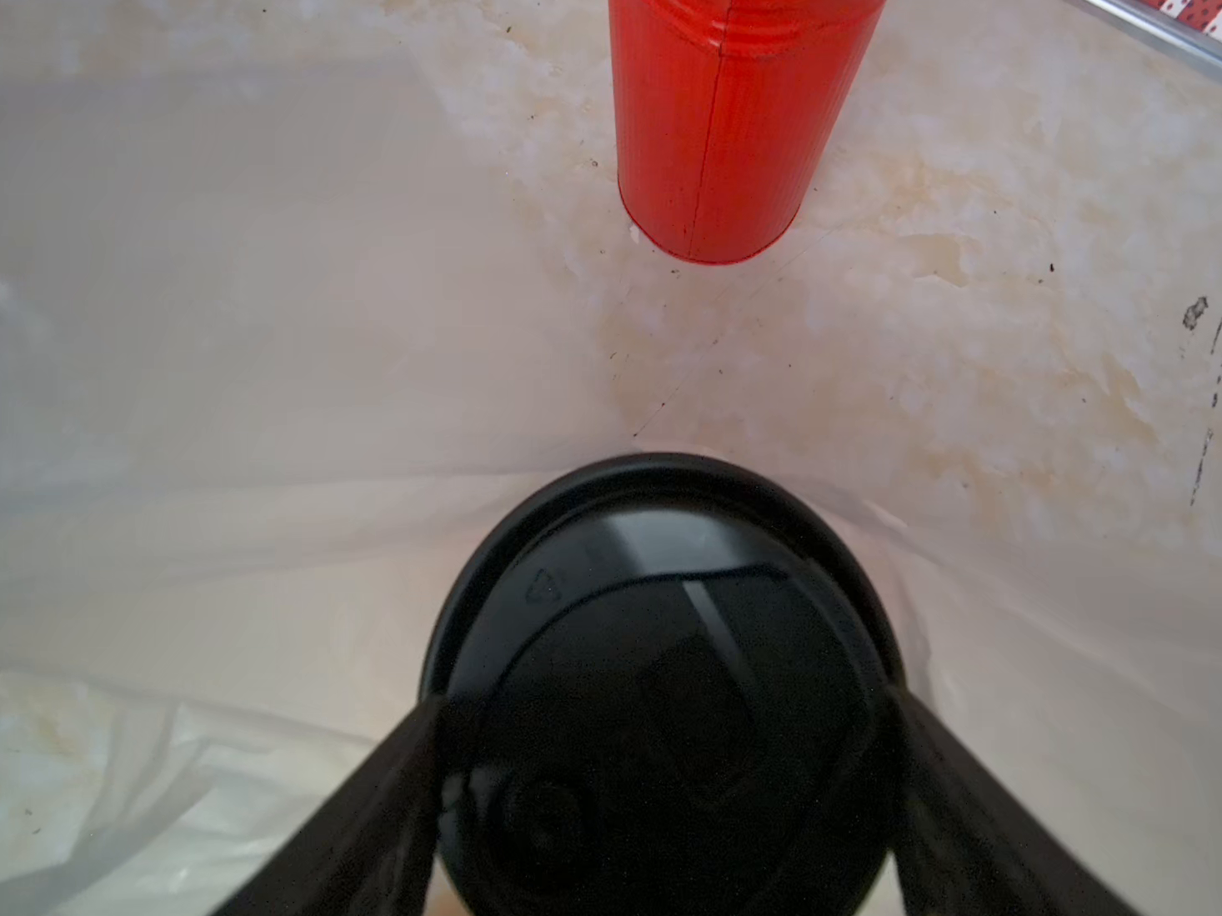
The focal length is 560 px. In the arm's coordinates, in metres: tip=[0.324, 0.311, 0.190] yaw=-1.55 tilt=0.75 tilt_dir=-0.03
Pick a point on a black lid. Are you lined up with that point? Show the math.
Black lid: at (662, 658)
Spot straight below the gripper: (657, 736)
Gap right in the picture: about 0.000 m
Gap up in the picture: about 0.012 m
Picture right, in the arm's axes = (cos(yaw), sin(yaw)) = (cos(-1.55), sin(-1.55)) = (0.021, -1.000)
Picture up, in the arm's axes = (-sin(yaw), cos(yaw)) = (1.000, 0.021)
Move = gap right * picture right + gap up * picture up = 0.000 * (0.021, -1.000) + 0.012 * (1.000, 0.021) = (0.012, 0.000) m
Target = tip + move = (0.324, 0.311) + (0.012, 0.000) = (0.336, 0.311) m
Distance to move = sqrt(0.012^2 + 0.000^2) = 0.012 m
Lined up (within 0.02 m)? 0.012 < 0.02, so yes
